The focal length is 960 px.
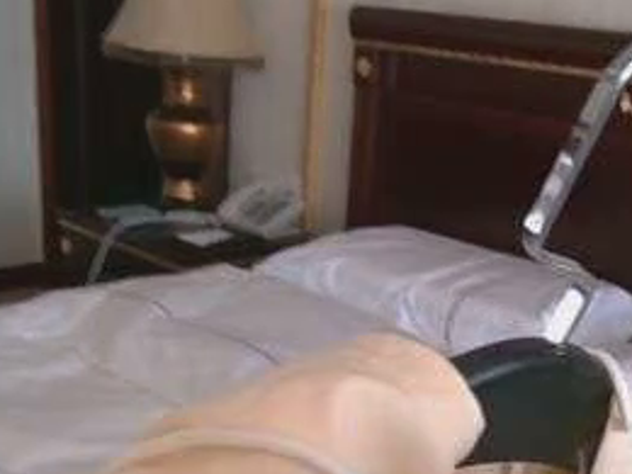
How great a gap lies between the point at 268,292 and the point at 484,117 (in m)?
0.705

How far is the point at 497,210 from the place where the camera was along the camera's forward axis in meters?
2.264

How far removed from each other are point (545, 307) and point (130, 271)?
44.87 inches

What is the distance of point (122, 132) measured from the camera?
387.3cm

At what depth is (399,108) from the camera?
8.032 feet

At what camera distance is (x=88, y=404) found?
4.823 feet

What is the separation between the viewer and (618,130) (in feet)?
6.540

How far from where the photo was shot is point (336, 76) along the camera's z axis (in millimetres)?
2662

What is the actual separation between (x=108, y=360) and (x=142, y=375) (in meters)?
0.105

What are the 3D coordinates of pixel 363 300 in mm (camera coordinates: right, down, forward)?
(101, 134, 2007)

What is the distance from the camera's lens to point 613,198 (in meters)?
2.027

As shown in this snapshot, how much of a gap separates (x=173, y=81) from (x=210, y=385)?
149.0 centimetres

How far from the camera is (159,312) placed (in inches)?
68.62

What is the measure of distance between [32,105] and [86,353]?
241.6 centimetres

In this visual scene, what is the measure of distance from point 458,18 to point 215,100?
2.762 ft

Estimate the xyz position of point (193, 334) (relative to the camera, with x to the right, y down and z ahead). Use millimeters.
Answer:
(-202, 165, 1631)

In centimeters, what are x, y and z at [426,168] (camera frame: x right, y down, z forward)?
(27.9, -16.7, 241.0)

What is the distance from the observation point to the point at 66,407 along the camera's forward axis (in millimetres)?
1460
